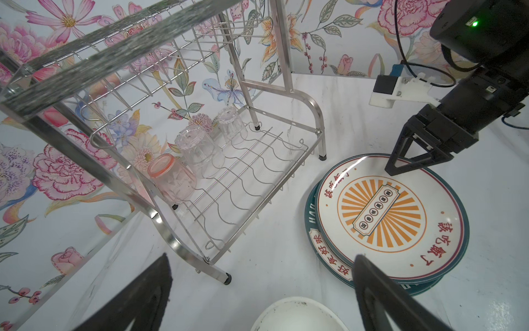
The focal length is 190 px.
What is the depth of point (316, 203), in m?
0.33
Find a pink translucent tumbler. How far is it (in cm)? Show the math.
Position in the image: (173, 178)
Edges: (154, 160), (189, 195)
Apparent span = sqrt((189 - 154)^2 + (195 - 160)^2) = 49 px
Physical span ≈ 9.8 cm
Distance = focal length * physical span / apparent span = 190 * 9.8 / 49 = 38.0 cm
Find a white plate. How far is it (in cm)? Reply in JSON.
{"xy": [397, 218], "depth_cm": 29.1}
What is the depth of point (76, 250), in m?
0.45
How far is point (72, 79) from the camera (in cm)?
11.5
